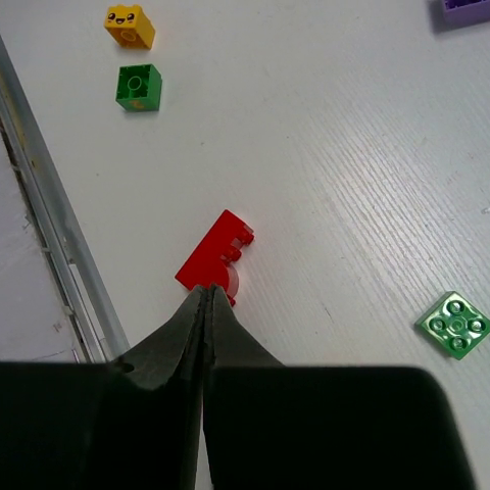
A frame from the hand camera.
With y measured upward from the image's bottom edge, is the y of the red lego seen at (208, 265) less than the y of the yellow lego seen at (129, 26)? yes
To crop this photo so the yellow lego seen at (129, 26) stays in but the green lego seen at (453, 321) is cut off, which side should I trim from, right or left? right
From the camera's view, which side of the red lego seen at (208, 265) should I push, left or right, to slide it toward the green lego seen at (453, 321)? left
Which side of the red lego seen at (208, 265), right or left from the camera's view, is farther from the yellow lego seen at (129, 26) for a hand to reach in? right
